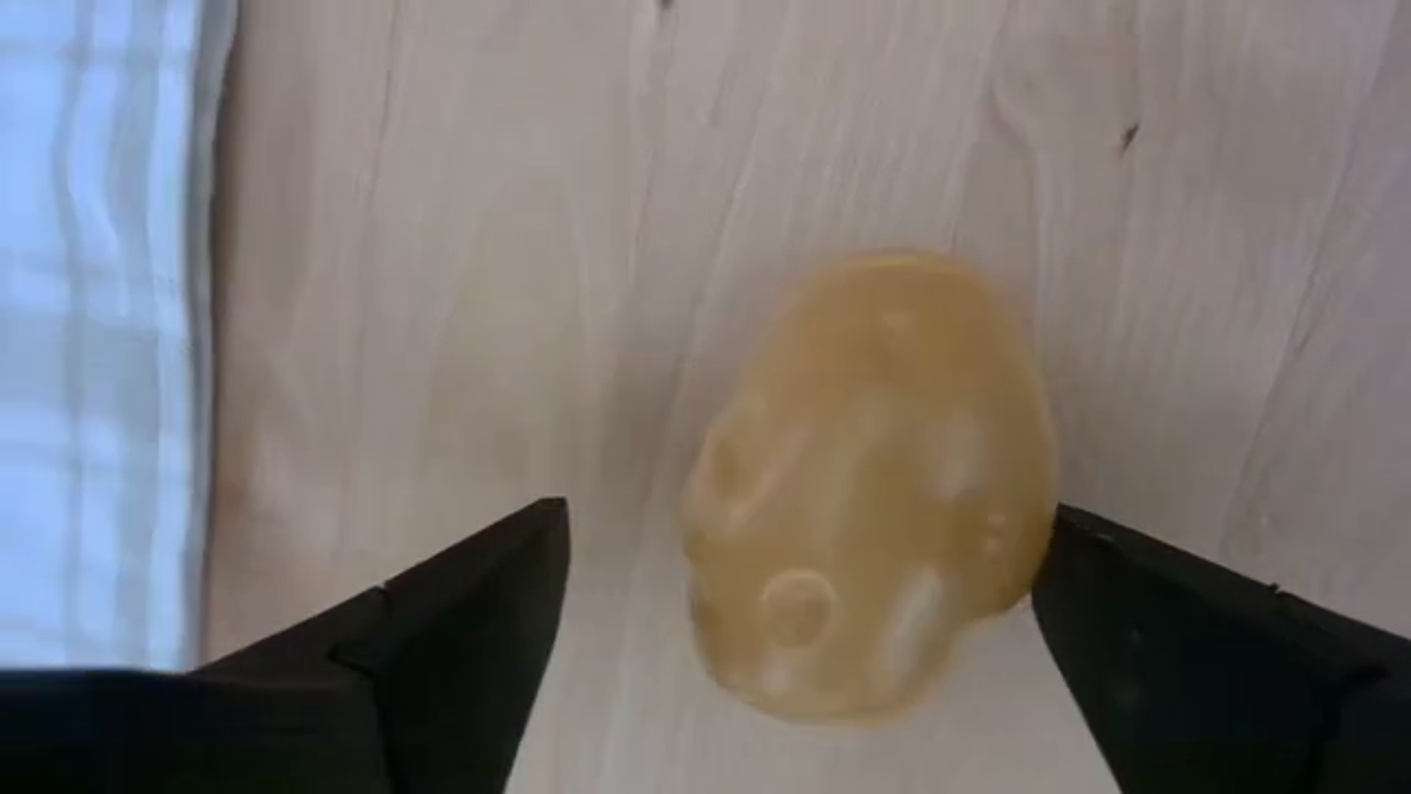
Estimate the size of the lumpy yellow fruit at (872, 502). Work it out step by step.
True size ≈ 6.1 cm
Edge pixels: (757, 707), (992, 292)
Size in pixels = √((992 - 757)² + (707 - 292)²) = 477 px
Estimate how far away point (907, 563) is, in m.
0.084
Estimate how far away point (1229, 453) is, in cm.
9.6
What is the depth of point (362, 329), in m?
0.115
